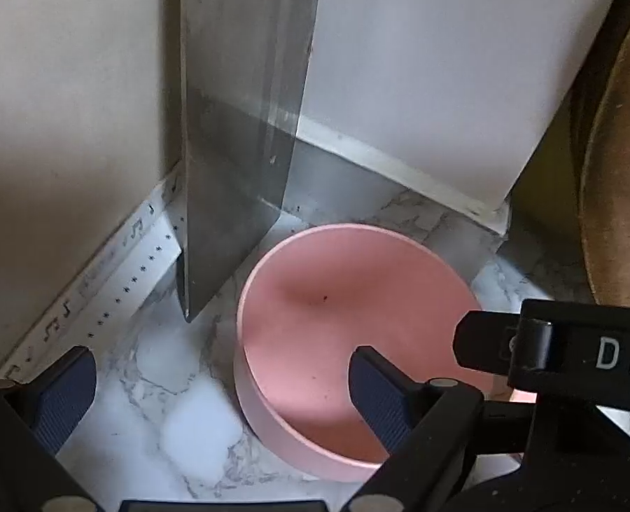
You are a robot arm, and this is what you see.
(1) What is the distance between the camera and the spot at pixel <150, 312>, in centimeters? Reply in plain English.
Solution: Seen from the camera, the spot at pixel <150, 312> lies at a depth of 24.2 centimetres.
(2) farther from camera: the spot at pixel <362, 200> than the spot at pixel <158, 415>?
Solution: Yep
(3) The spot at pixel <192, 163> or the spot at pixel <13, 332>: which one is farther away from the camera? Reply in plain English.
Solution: Of the spot at pixel <192, 163> and the spot at pixel <13, 332>, the one sitting further away is the spot at pixel <192, 163>.
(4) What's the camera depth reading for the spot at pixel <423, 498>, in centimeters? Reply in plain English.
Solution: The picture puts the spot at pixel <423, 498> at a depth of 6.6 centimetres.
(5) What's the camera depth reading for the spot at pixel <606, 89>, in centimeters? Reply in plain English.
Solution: In this image, the depth of the spot at pixel <606, 89> is roughly 18.5 centimetres.
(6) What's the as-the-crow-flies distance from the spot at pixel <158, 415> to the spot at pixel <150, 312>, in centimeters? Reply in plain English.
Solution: A string stretched from the spot at pixel <158, 415> to the spot at pixel <150, 312> would measure 5.0 centimetres.
